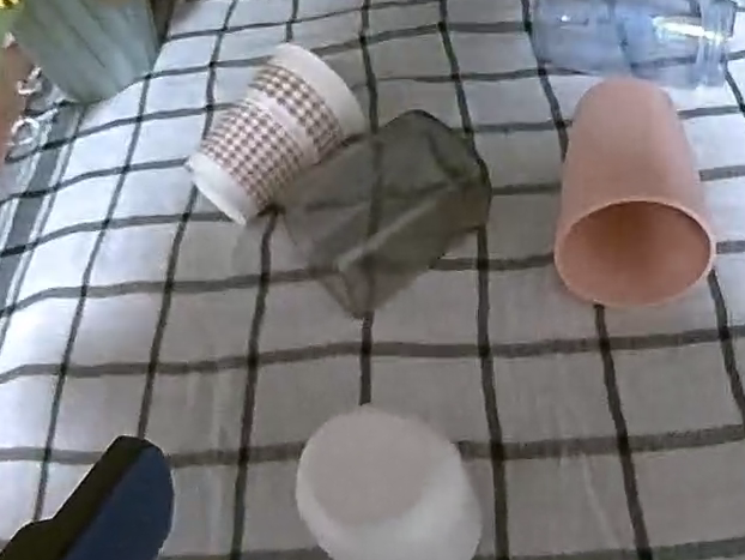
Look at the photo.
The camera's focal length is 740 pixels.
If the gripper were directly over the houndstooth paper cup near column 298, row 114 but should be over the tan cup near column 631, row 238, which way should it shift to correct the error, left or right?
right
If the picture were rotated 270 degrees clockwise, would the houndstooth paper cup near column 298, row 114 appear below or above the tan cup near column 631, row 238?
below
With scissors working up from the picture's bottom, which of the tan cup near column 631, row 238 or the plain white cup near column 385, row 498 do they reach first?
the plain white cup
